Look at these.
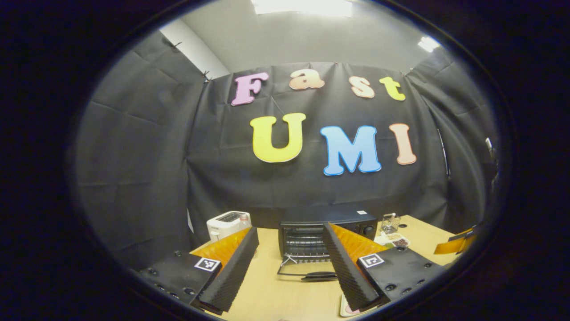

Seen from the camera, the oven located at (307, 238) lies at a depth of 21.9 in.
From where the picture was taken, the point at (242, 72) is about 41.9 in away.
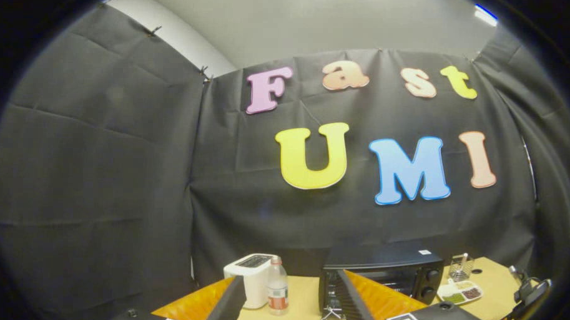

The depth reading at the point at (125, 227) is 22.8 in.
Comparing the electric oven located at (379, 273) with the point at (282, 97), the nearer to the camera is the electric oven located at (379, 273).
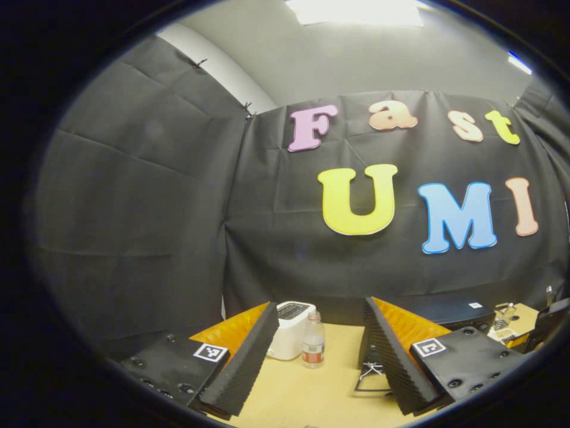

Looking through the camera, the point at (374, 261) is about 26.1 in away.
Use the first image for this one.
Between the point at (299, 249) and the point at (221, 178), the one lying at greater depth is the point at (221, 178).
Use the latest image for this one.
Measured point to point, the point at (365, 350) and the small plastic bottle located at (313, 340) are 5.4 in apart.
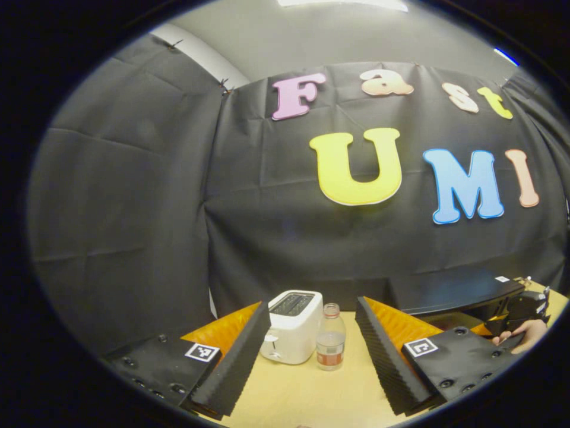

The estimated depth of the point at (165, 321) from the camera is 19.5 in.
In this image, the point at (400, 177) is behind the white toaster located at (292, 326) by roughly 9.0 in.
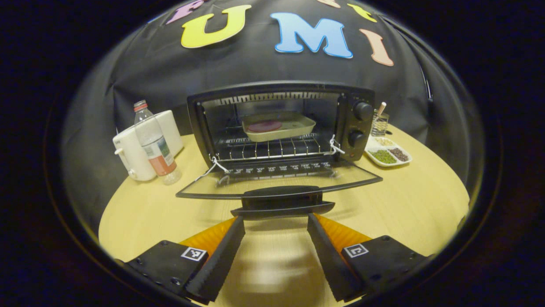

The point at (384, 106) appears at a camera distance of 11.7 in.
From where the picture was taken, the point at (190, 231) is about 7.0 in away.
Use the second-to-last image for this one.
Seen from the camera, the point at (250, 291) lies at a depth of 29.6 in.
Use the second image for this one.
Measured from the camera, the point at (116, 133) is 26.0 in away.
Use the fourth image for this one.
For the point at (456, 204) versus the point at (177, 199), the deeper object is the point at (177, 199).
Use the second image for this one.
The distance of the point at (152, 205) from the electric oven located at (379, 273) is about 36.6 in.
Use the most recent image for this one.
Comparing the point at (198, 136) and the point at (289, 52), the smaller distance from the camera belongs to the point at (198, 136).
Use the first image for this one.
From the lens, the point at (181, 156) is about 31.4 in away.
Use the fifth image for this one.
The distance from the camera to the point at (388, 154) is 11.8 in.
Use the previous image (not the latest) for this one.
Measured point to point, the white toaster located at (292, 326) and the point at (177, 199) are 25.8 in apart.
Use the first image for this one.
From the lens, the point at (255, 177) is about 32.6 in away.
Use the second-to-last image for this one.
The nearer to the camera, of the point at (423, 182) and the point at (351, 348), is the point at (351, 348).
